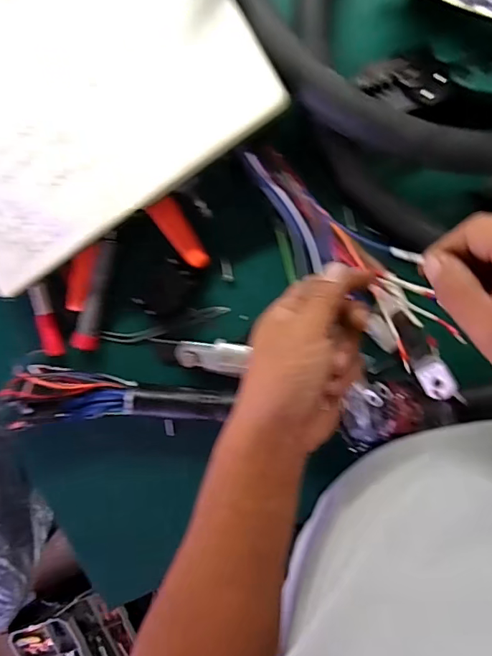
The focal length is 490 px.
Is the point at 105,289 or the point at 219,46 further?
the point at 105,289

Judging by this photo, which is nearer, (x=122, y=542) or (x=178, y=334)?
(x=178, y=334)

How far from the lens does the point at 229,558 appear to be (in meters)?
0.296

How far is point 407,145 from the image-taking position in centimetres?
38.6

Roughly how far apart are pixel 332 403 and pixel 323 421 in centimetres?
1.4

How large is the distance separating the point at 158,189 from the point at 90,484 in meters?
0.315

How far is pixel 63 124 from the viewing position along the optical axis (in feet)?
1.340

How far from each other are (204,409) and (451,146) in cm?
28.8

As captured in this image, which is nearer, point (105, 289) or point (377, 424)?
point (377, 424)

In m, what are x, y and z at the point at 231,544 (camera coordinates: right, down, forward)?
(-0.009, 0.137, 0.296)

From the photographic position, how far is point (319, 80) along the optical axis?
0.384 m

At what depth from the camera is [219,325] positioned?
0.457 meters

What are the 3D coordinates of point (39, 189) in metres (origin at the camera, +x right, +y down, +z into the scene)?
(-0.167, -0.108, 0.417)

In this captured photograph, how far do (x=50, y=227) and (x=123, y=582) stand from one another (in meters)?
0.377

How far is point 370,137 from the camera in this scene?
0.395 metres

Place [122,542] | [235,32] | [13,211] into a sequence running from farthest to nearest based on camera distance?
1. [122,542]
2. [13,211]
3. [235,32]

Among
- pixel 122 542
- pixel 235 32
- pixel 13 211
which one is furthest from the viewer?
pixel 122 542

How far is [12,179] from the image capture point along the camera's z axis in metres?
0.418

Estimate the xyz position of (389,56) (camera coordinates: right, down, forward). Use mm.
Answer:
(118, -218, 427)

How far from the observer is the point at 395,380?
416 mm

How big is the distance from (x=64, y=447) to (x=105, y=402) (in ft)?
0.336

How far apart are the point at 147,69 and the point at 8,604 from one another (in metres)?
0.864

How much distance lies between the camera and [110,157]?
1.336ft
